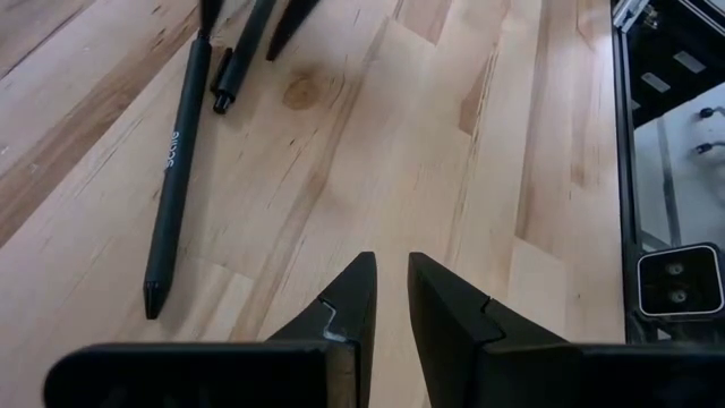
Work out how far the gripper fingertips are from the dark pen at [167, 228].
~10.2 cm
